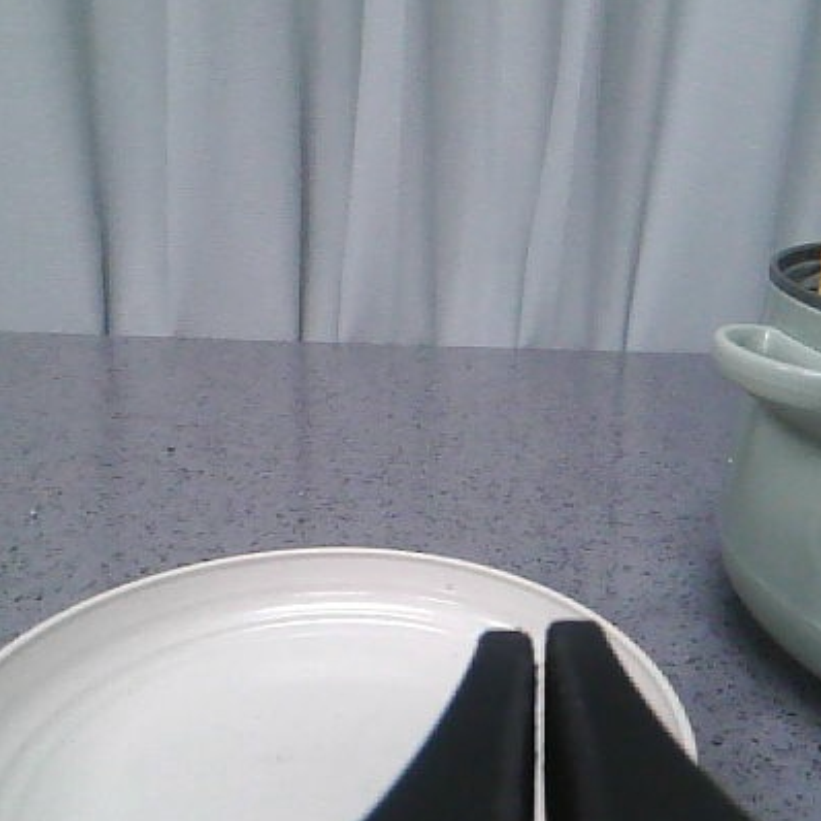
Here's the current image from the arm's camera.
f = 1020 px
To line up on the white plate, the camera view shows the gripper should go down.
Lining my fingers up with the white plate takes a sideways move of 10 cm left.
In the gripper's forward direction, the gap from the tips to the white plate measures 14 cm.
